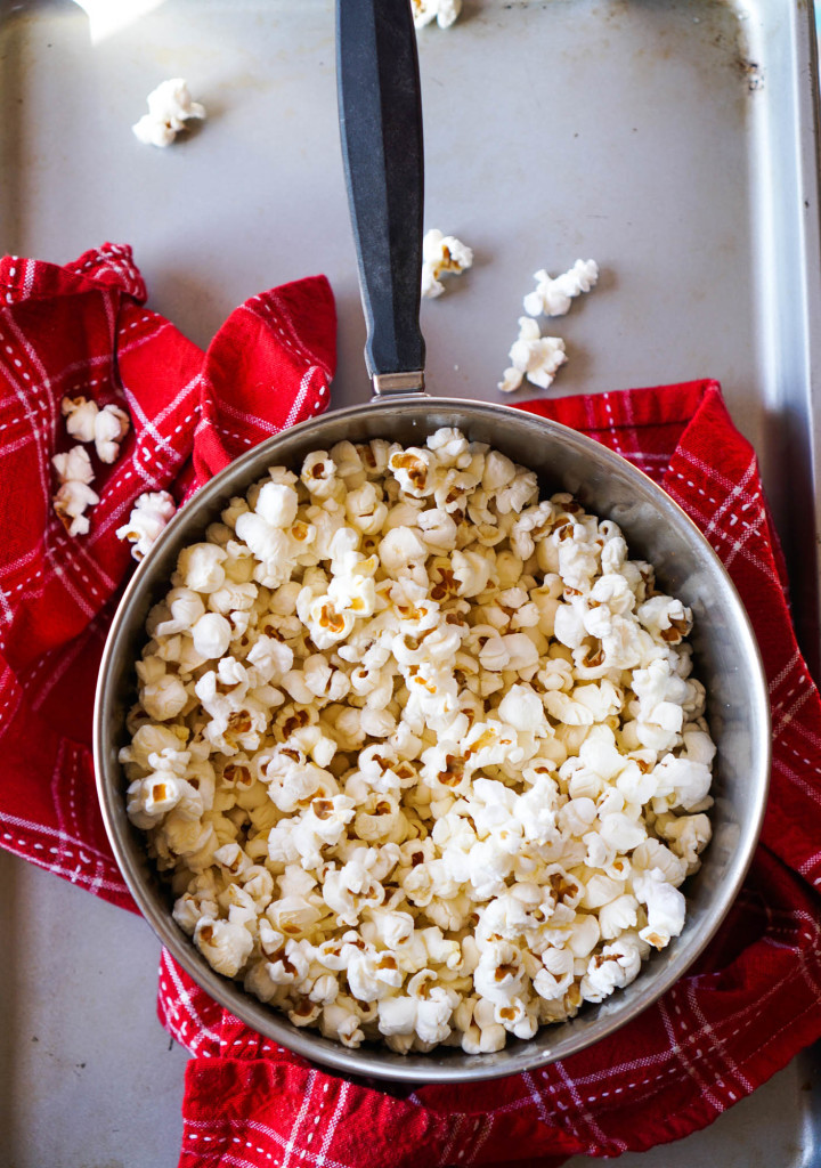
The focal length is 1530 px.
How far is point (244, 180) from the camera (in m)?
0.538
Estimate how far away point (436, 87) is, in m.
0.543
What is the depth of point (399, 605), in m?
0.471
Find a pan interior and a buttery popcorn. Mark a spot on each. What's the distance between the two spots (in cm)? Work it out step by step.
Pan interior: at (674, 576), depth ≈ 49.0 cm
Buttery popcorn: at (420, 746), depth ≈ 47.8 cm
Offset across the image ≈ 9.7 cm
Depth offset = 49.0 - 47.8 = 1.2 cm
Total distance = √(offset across the image² + depth offset²) = √(9.7² + 1.2²) = 9.8 cm
